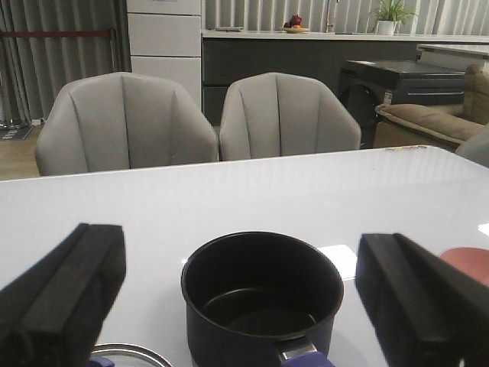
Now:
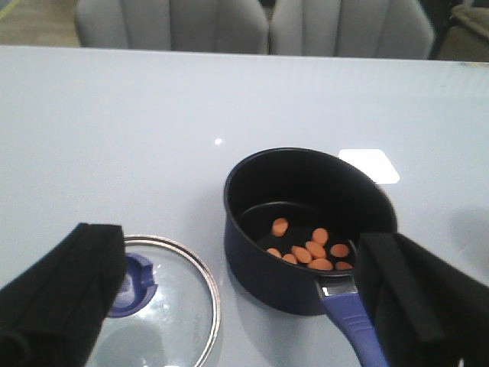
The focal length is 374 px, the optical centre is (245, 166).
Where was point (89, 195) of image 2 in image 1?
hidden
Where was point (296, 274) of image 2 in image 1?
[256, 346]
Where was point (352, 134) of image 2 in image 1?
[302, 219]
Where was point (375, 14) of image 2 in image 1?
[309, 119]
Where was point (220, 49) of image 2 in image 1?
[176, 163]
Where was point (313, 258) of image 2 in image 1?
hidden
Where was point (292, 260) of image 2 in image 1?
hidden
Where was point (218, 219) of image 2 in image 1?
[181, 316]
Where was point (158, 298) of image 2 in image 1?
out of view
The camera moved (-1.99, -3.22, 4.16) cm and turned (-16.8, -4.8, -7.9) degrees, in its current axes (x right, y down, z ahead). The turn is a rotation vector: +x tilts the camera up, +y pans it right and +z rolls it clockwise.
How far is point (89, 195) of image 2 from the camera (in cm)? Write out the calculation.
Match in image 1: hidden, so can't triangulate
Estimated depth ~ 46.0 cm
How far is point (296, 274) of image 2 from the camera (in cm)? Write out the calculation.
Match in image 1: (256, 346)
Lens distortion: small
With the camera's turn undone = (256, 346) rotated by (16.8, 4.8, 7.9) degrees = (270, 227)
Shift in y = 227 - 274 = -47 px
Pixels from centre = 227 - 166 = 61 px
Depth = (focal length * move down - pixels from centre * move ahead) / shift = (374 * (-3.22) - 61 * 4.16) / (-47) = (-1204.28 - 253.76) / (-47) = -1458.04 / (-47) = 31.0 cm
